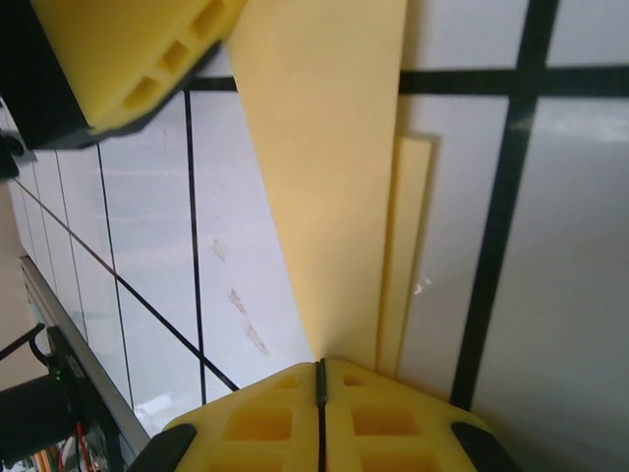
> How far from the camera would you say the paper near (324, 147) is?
About 8.1 cm
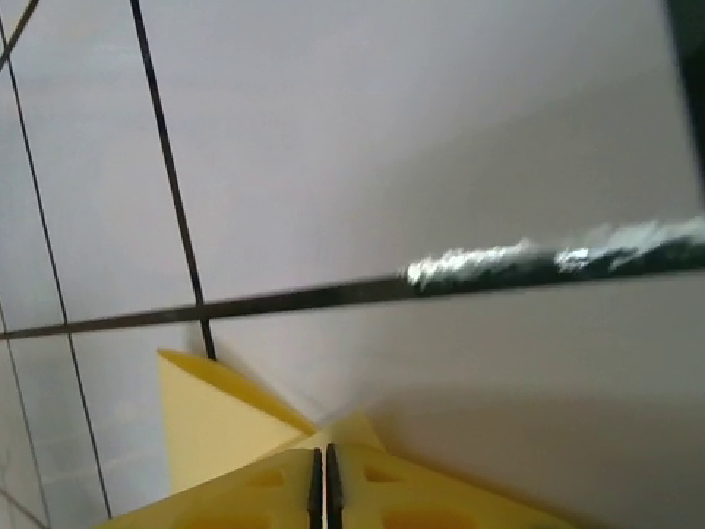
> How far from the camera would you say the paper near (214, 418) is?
About 12.3 cm
